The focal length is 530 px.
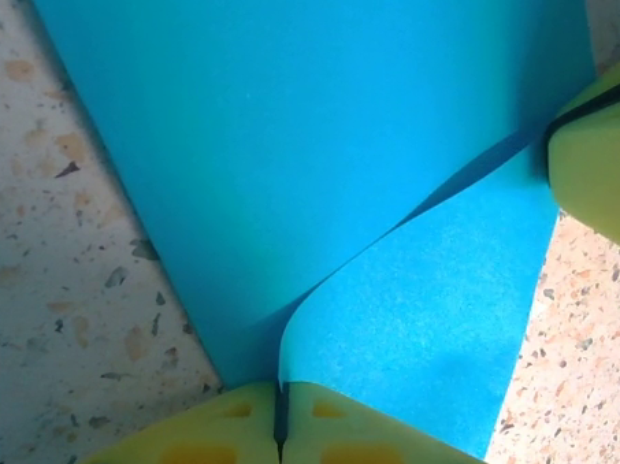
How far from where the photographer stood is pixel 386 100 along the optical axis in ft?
0.30

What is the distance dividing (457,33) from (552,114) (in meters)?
0.03

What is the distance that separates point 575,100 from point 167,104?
0.264 ft

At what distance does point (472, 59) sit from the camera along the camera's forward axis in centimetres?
9.8

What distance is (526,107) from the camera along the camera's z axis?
0.11 metres

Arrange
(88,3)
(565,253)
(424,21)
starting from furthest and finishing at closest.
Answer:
(565,253), (424,21), (88,3)

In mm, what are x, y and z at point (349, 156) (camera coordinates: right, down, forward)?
(7, -13, 91)

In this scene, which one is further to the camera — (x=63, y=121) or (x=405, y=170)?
(x=405, y=170)

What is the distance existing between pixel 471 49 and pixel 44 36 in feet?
0.23

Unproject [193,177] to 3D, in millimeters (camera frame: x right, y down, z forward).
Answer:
(-17, -8, 79)

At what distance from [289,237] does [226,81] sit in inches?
1.07

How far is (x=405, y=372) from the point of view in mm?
107

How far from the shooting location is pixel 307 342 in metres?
0.10

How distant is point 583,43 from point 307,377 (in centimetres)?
8.7

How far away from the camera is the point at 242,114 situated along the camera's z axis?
0.263 feet

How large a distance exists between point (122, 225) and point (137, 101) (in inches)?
0.70

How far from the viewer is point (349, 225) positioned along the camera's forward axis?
9.4cm

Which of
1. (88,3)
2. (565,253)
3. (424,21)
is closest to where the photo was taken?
(88,3)

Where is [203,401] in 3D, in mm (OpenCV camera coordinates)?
(-18, 28, 89)

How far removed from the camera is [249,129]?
0.267 ft

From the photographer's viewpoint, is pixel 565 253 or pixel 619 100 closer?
pixel 619 100

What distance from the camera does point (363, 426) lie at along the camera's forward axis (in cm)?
7.5
